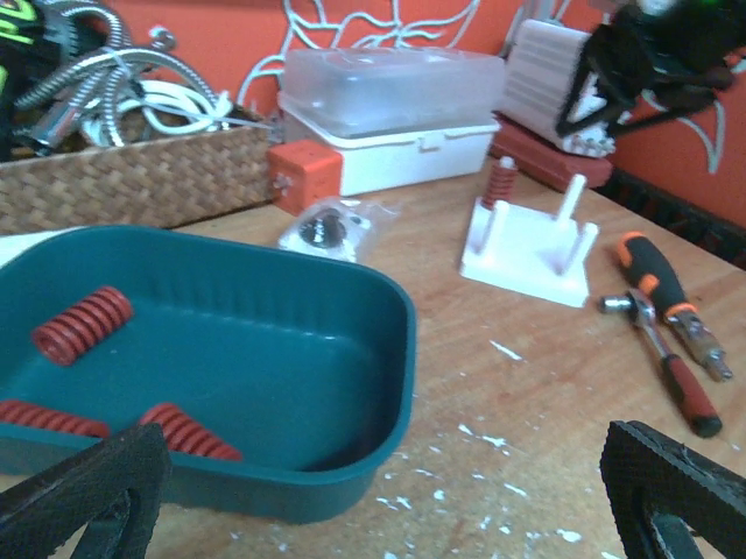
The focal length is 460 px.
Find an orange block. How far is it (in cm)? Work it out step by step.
Location: (305, 175)
Edge pixels: (270, 182), (343, 169)
Size in pixels = √((343 − 270)² + (182 − 169)²) = 74 px
True size ≈ 7.8 cm
Distance = focal length × true size / size in pixels = 460 × 7.8 / 74 = 48.5 cm
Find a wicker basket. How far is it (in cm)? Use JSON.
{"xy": [129, 175], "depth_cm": 36.9}
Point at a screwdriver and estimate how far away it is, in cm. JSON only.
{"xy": [653, 274], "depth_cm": 44.0}
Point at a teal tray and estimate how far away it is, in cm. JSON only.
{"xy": [408, 327], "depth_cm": 27.0}
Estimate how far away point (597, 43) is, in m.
0.34
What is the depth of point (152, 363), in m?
0.30
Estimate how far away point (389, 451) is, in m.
0.20
